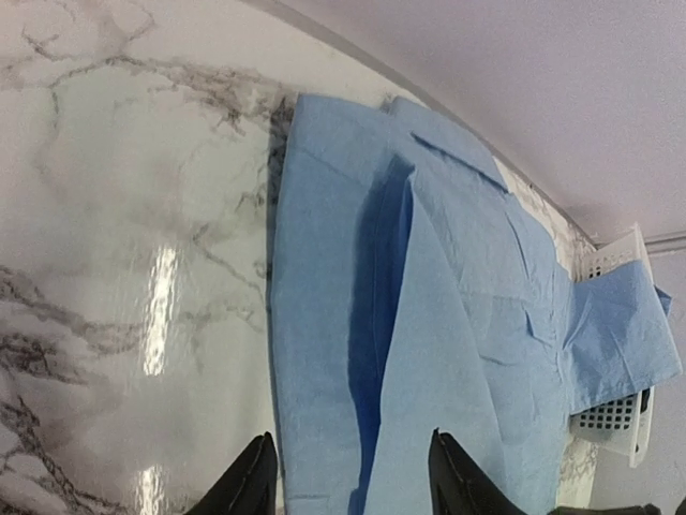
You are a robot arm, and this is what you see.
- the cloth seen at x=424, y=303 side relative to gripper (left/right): right
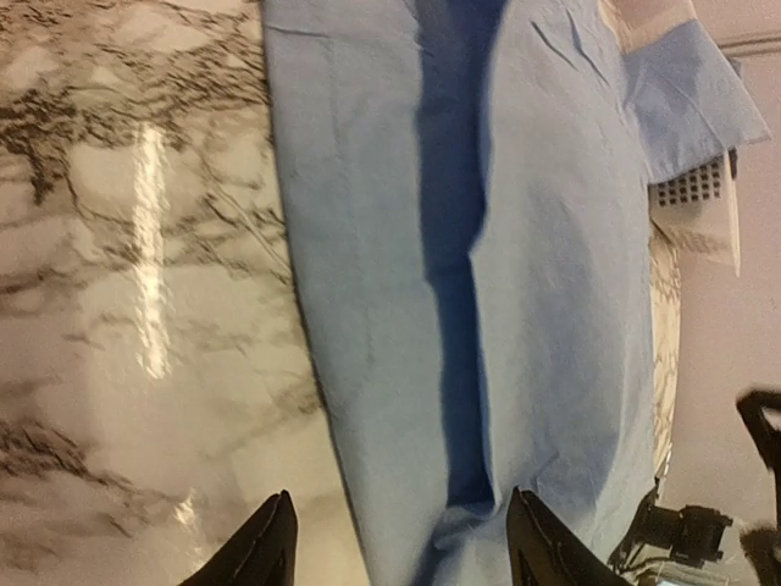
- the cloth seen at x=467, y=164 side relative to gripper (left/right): right
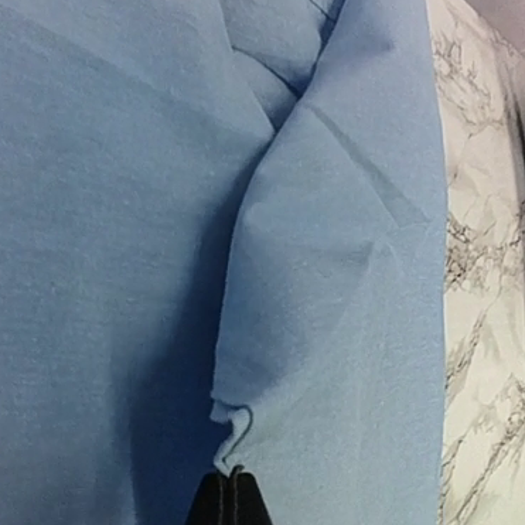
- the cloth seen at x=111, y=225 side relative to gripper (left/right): left
